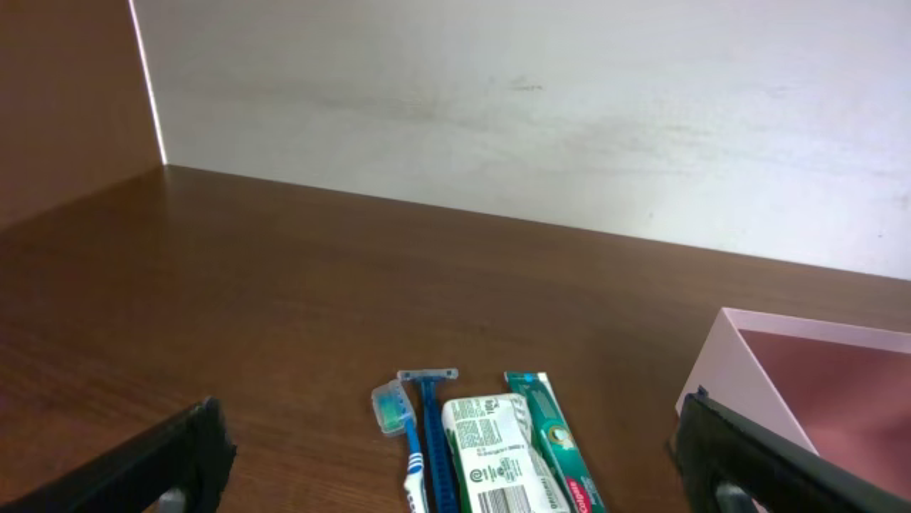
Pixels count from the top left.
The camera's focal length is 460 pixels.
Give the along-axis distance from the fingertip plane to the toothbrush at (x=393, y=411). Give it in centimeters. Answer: Close to 16.4 cm.
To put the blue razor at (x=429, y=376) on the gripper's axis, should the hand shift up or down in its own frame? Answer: To aim directly at the blue razor at (x=429, y=376), the end effector must shift, in its own frame, down.
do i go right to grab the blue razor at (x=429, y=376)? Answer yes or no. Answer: no
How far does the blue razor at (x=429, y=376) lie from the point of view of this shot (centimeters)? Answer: 34.6 cm, roughly.
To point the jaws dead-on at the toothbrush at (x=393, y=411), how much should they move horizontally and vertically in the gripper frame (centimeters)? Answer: You'd move 4.1 cm to the left and 15.8 cm down.
